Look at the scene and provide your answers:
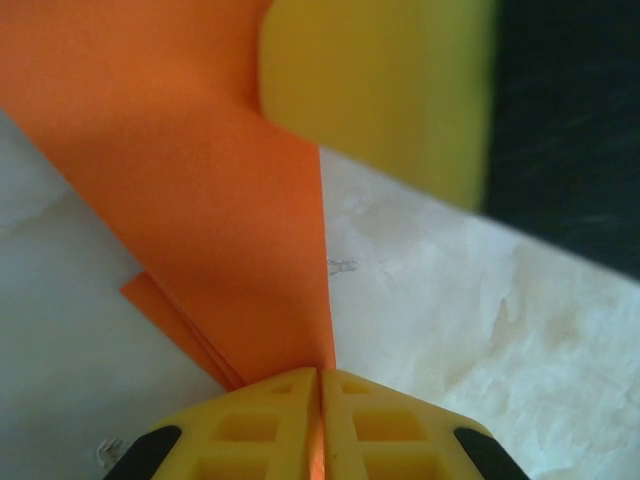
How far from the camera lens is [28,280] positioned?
0.201 feet

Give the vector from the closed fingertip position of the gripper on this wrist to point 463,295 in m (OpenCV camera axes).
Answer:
(0.044, -0.019, 0.025)

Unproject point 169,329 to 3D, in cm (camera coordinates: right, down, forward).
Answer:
(-2.7, 1.6, 7.3)

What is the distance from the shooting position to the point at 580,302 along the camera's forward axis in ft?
0.520

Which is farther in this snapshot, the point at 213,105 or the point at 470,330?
the point at 470,330

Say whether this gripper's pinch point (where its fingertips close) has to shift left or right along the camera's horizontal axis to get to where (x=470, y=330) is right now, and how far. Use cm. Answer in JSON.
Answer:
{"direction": "right", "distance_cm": 4.8}

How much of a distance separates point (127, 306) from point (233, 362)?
0.078 ft

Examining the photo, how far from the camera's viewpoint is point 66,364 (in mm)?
66

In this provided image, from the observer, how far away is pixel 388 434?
2.84 inches

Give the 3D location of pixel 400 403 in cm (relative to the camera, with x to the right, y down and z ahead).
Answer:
(1.6, 2.9, 7.2)

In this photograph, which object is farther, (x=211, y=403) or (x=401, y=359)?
(x=401, y=359)

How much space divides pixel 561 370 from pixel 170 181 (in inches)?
6.65

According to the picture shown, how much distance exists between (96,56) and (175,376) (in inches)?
2.25

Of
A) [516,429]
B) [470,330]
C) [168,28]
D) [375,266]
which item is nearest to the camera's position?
[168,28]

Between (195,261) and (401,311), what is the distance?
5.8 cm

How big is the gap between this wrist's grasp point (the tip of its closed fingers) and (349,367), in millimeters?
11

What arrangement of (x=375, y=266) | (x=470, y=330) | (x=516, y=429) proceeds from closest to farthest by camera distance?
(x=375, y=266) → (x=470, y=330) → (x=516, y=429)

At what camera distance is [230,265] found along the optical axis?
0.076m

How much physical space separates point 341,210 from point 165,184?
3.9 centimetres

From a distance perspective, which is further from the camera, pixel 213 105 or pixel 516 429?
pixel 516 429

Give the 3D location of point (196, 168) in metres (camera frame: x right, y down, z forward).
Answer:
(-0.021, -0.013, 0.070)

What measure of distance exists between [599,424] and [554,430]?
4.6 centimetres

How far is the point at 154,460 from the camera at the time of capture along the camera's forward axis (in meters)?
0.055

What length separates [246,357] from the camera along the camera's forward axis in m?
0.081

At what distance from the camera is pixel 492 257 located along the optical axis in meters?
0.123

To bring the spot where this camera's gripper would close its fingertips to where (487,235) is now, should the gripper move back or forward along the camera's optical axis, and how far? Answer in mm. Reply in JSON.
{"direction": "forward", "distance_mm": 26}

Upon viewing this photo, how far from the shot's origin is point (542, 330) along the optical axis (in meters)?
0.146
